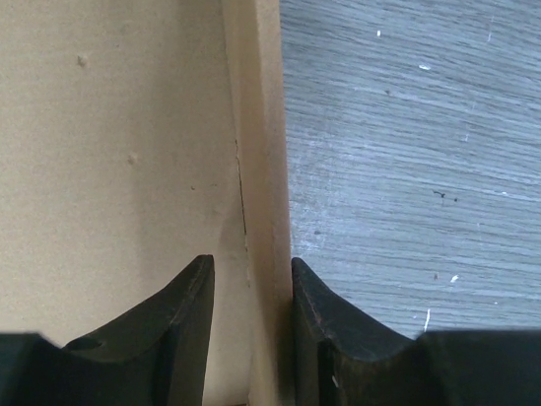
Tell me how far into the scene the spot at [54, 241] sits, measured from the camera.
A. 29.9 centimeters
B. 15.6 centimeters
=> B
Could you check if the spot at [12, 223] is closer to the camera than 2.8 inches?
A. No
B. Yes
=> A
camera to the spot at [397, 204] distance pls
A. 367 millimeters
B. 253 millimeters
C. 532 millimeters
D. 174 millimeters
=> D
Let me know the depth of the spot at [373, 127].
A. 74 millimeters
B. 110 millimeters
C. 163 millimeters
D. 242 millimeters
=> C
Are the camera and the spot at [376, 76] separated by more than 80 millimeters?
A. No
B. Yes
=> B
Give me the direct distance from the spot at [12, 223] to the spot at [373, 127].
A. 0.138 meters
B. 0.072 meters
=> A
